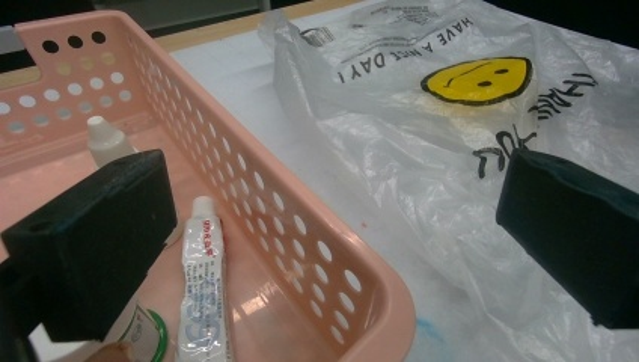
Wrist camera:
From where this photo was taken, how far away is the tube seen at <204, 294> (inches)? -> Somewhere near 6.3 inches.
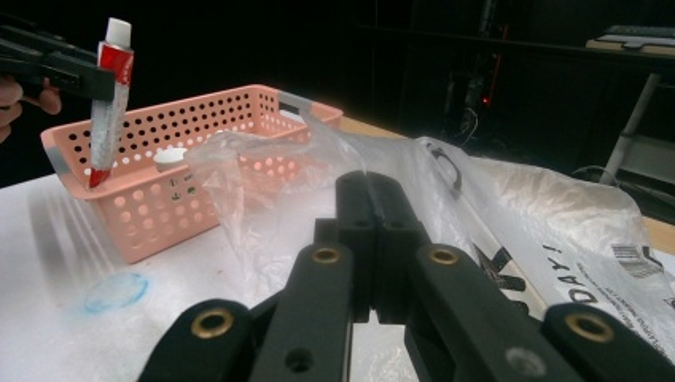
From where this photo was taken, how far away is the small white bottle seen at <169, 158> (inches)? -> Somewhere near 15.6 inches.
